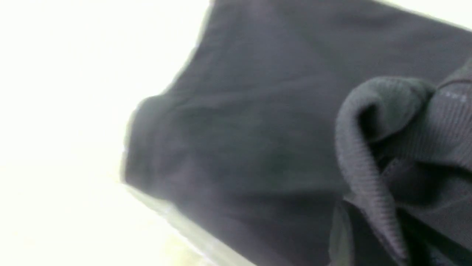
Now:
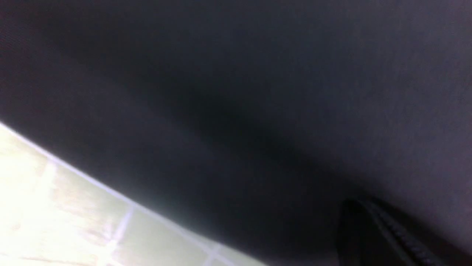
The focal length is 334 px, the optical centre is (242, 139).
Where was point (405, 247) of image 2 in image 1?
on the gripper
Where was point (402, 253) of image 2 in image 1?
on the gripper
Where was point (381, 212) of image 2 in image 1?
on the gripper
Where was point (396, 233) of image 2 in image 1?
on the gripper
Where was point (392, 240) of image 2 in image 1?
on the gripper
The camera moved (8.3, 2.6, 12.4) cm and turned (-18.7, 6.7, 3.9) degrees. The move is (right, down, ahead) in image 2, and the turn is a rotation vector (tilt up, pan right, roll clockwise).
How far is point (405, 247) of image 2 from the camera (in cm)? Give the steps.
Match in image 1: it moves with the camera, so can't triangulate
Estimated depth: about 8.4 cm
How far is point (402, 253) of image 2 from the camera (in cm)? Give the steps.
Match in image 1: it moves with the camera, so can't triangulate
Estimated depth: about 8.2 cm
